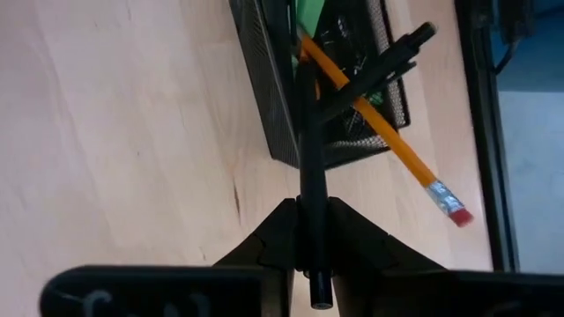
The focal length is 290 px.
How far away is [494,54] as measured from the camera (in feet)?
0.880

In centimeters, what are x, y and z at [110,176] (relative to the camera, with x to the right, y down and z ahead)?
(-13.0, 1.1, 21.2)

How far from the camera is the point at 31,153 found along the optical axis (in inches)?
7.89

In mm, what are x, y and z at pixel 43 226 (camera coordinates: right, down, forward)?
(-176, 48, 206)

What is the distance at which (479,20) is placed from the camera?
0.256m

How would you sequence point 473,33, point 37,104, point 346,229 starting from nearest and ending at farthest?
point 346,229 < point 37,104 < point 473,33

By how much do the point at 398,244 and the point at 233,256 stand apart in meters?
0.039

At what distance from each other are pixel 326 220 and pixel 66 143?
0.207 m

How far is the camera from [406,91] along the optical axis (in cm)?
25.5

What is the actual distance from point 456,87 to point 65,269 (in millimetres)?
362

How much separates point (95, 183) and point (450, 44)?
322mm

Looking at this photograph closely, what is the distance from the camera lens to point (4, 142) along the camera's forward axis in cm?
19.7

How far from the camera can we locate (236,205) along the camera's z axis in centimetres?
23.3

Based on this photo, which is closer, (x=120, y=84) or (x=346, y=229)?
(x=346, y=229)

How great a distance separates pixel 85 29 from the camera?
200mm

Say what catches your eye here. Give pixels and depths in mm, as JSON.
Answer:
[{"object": "black pen", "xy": [310, 184], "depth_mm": 99}, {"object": "organizer", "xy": [263, 88], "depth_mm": 199}]

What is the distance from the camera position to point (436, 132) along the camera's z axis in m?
0.265

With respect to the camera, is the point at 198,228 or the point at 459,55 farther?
the point at 459,55
